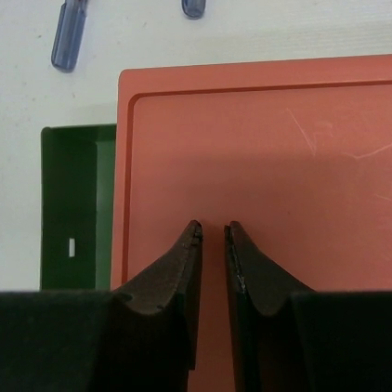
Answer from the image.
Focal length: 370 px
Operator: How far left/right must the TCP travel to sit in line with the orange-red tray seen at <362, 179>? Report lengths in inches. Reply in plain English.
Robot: Just about 2.3 in right.
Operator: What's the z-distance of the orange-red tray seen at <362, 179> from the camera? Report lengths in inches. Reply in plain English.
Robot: I'd estimate 5.5 in.
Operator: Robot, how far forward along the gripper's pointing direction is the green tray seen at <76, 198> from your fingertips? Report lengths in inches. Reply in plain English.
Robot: Around 3.9 in to go.
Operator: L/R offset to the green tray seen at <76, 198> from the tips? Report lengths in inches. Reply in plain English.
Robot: It comes to 4.4 in left.
